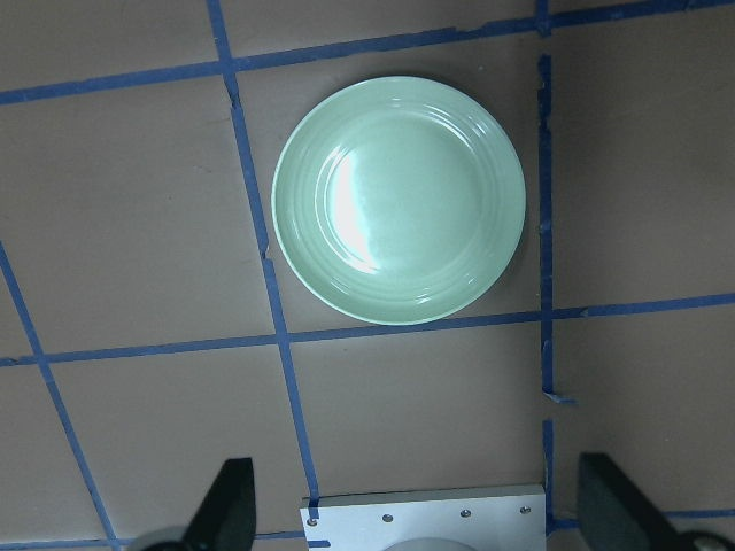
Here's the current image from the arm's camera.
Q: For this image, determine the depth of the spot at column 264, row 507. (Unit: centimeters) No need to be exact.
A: about 57 centimeters
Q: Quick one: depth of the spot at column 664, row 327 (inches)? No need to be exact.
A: about 18 inches
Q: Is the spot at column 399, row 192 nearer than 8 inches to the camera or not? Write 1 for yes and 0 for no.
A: 0
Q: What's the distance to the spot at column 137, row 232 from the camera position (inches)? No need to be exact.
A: about 18 inches
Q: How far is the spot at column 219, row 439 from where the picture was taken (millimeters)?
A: about 539 millimeters
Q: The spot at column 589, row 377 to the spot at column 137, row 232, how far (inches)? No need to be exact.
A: about 17 inches
